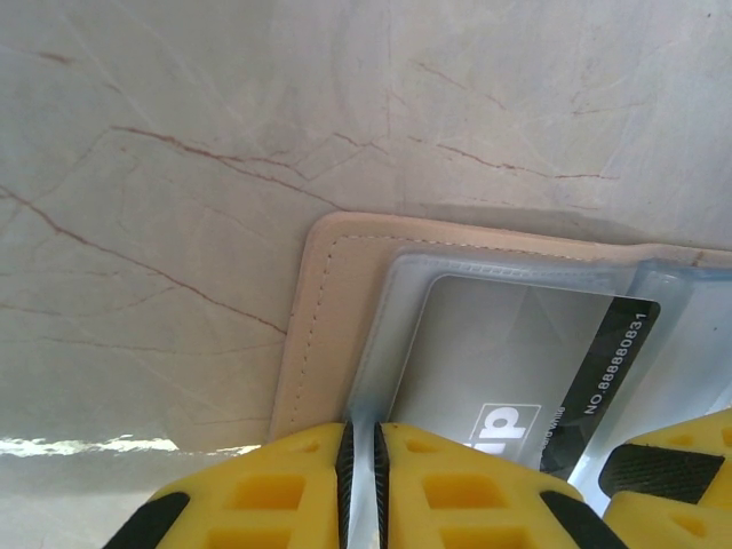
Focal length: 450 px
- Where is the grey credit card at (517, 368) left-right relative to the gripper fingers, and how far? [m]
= right by 0.032
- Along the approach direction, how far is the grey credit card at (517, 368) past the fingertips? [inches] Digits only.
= 0.3
